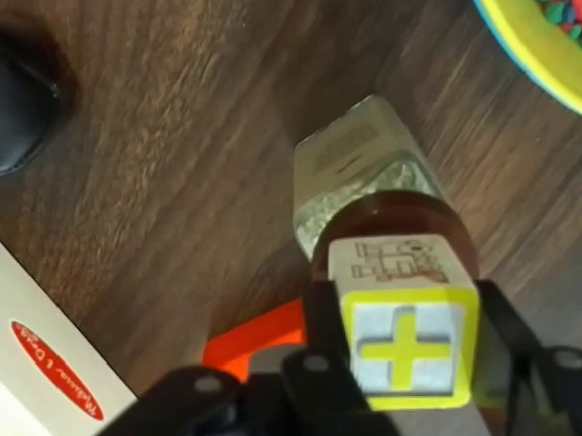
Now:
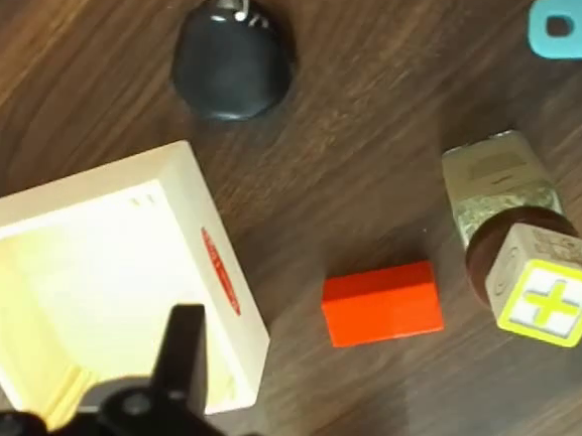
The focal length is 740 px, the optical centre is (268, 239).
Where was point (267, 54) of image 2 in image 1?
[3, 79]
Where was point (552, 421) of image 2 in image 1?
out of view
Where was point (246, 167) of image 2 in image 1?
[63, 229]
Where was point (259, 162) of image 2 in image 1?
[76, 219]
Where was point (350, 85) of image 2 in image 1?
[152, 92]
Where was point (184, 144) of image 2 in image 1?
out of view
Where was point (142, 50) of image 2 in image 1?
out of view
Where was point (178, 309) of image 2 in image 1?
moved
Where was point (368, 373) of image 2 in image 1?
out of view
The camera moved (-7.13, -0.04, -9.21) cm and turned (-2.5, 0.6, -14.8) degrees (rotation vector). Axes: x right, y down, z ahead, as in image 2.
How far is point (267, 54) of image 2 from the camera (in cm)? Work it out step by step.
Same point in image 1: (3, 79)
Lens distortion: small
With the camera's turn undone = (3, 79) rotated by (2.5, -0.6, 14.8) degrees = (46, -20)
Shift in x = 46 - 267 = -221 px
Pixels from centre = 46 - 268 = -222 px
Depth = (focal length * move right - pixels from centre * move ahead) / shift = (740 * (-7.13) - (-222) * (-9.21)) / (-221) = (-5276.2 - 2044.62) / (-221) = -7320.82 / (-221) = 33.1 cm
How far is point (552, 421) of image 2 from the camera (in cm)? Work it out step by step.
Same point in image 1: out of view, so can't triangulate
Depth by eye: about 44.6 cm
